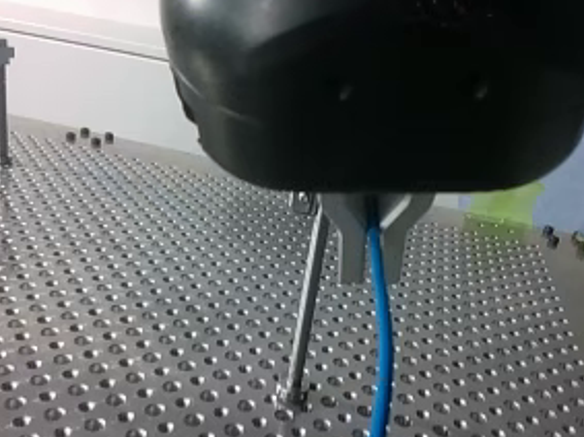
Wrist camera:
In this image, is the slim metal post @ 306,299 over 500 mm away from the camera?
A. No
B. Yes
A.
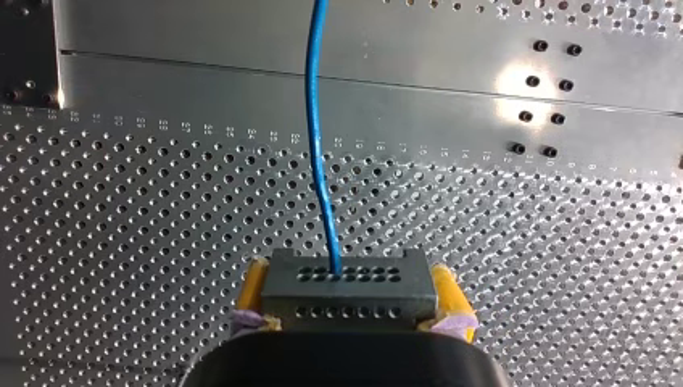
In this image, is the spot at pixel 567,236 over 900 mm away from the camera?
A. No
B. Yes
A.
